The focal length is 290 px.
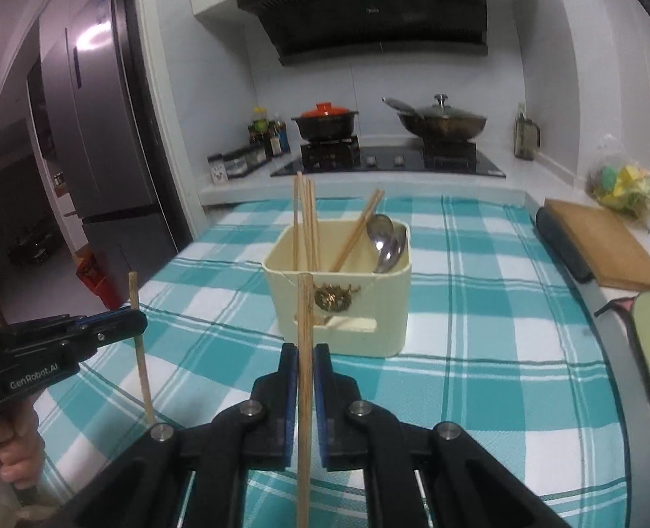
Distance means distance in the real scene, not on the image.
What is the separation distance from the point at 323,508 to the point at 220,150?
111.4 centimetres

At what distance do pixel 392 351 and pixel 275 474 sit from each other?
0.191m

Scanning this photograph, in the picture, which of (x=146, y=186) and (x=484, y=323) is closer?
(x=484, y=323)

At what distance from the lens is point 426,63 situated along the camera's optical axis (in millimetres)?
926

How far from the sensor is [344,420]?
7.5 cm

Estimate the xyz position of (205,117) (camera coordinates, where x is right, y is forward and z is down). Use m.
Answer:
(-0.426, 0.888, -0.544)

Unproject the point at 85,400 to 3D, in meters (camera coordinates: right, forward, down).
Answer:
(-0.357, 0.279, 0.205)

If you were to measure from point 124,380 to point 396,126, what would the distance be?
1.280m

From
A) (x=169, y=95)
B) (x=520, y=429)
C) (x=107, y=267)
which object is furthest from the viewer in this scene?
(x=107, y=267)

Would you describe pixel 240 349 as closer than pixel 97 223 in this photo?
Yes

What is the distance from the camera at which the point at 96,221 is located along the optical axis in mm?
1125

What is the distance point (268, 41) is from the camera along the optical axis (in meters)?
1.026

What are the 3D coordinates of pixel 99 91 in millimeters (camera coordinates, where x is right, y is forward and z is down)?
(-853, 694, -693)

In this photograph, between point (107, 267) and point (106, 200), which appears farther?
point (107, 267)

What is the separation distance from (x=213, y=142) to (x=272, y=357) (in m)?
0.898

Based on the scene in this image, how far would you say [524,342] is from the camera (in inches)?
11.85

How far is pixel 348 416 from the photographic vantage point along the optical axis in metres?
0.075

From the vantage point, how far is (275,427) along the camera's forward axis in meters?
0.075

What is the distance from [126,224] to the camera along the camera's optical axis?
3.404 ft

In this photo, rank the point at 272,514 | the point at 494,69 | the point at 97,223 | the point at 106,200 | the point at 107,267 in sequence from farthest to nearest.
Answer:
1. the point at 107,267
2. the point at 97,223
3. the point at 106,200
4. the point at 494,69
5. the point at 272,514

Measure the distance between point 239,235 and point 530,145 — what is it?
1.122 m

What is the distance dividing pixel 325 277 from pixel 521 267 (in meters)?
0.388

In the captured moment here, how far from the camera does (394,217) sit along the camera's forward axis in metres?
0.650
